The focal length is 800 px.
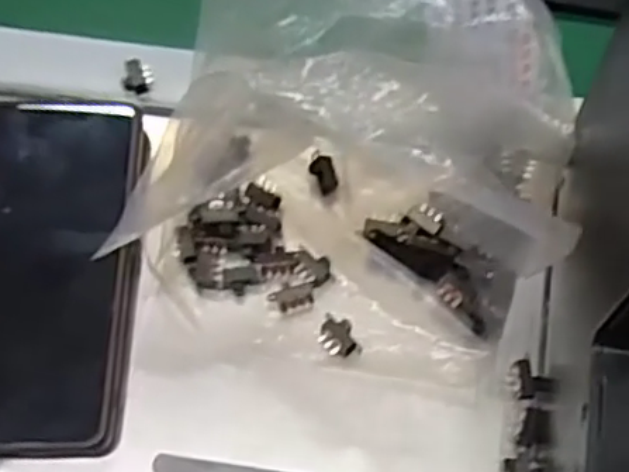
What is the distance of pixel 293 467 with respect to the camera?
0.326 meters

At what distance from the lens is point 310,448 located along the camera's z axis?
332 mm

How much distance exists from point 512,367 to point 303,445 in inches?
3.74

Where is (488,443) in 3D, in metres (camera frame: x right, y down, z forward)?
(0.073, 0.086, 0.323)

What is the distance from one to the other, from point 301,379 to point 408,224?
0.276 ft

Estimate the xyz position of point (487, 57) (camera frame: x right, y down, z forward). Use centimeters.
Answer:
(7.8, -7.9, 36.2)

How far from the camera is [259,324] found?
353 millimetres

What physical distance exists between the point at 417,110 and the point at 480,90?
0.278 feet

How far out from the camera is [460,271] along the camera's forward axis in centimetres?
35.0

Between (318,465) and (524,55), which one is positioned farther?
(524,55)

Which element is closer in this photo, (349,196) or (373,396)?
(373,396)

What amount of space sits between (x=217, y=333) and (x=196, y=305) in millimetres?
16

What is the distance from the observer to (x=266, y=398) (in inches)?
13.42

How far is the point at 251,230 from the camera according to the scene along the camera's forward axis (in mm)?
367

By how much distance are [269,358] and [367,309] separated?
0.048 m

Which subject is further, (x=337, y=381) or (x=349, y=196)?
(x=349, y=196)

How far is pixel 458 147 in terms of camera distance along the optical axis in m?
0.370

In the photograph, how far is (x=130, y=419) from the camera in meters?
0.344

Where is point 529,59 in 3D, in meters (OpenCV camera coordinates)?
(0.100, -0.080, 0.372)

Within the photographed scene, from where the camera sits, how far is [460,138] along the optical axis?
369 mm
